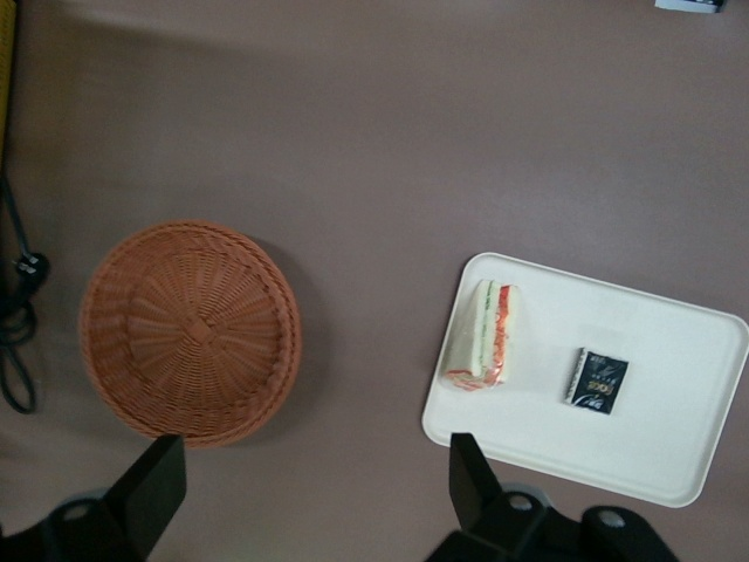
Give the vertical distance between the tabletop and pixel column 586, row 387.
3.0 cm.
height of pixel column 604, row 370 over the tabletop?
2.9 cm.
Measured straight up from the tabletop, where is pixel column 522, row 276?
0.0 cm.
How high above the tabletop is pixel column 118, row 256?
5.3 cm.
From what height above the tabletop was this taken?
60.6 cm.
